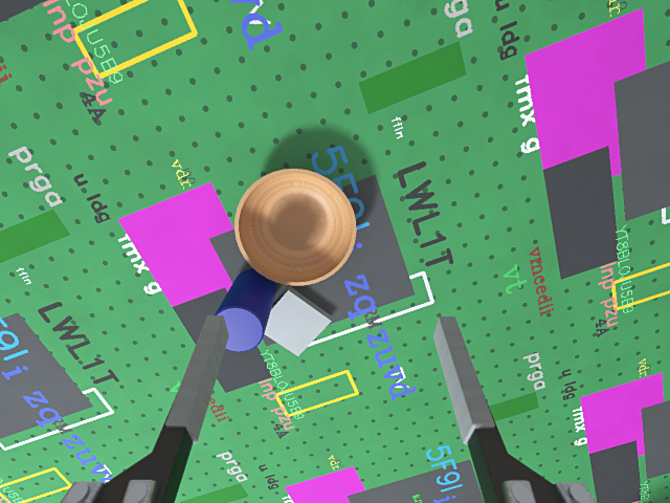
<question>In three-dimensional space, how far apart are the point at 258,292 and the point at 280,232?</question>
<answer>Approx. 5.3 centimetres.</answer>
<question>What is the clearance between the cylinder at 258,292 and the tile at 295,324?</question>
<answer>Approx. 0.3 centimetres.</answer>
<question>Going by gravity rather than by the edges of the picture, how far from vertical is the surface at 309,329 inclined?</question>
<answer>Approx. 90 degrees.</answer>
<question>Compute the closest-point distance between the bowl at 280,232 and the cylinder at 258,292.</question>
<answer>Approx. 0.8 centimetres.</answer>
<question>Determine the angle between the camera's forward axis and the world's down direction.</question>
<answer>Approx. 20 degrees.</answer>
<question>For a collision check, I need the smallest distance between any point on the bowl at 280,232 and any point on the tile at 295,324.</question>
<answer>Approx. 1.9 centimetres.</answer>
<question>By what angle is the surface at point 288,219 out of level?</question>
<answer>Approx. 0 degrees.</answer>
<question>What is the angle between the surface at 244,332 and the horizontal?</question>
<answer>Approx. 0 degrees.</answer>
